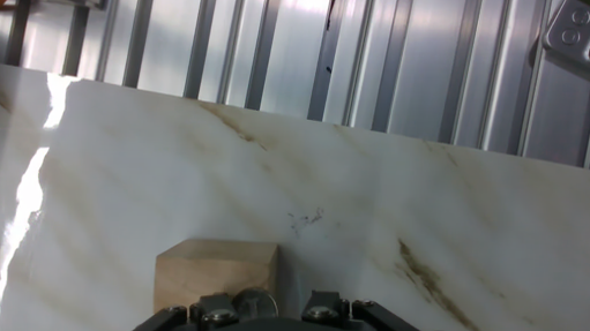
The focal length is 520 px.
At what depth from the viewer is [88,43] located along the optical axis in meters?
0.332

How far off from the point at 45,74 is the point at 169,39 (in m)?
0.083

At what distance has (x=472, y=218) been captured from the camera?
315 millimetres

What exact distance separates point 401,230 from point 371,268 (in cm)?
2.9

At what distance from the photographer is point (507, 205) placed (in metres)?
0.313

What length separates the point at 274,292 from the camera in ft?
0.973

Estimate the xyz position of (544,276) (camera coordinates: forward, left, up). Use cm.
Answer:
(31.3, -14.6, -6.5)

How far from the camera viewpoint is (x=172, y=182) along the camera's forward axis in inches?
12.84

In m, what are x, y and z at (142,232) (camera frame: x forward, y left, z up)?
(0.328, 0.096, -0.042)

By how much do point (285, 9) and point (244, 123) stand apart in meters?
0.076

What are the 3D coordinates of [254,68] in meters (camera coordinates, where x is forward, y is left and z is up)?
(0.325, 0.025, 0.061)

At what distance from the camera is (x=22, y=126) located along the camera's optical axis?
1.089 feet

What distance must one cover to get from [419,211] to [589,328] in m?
0.117

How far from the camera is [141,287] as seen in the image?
0.328m

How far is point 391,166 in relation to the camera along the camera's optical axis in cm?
31.7

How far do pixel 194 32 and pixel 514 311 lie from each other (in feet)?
0.844

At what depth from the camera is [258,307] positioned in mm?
265

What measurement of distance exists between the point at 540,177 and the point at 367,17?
0.458ft
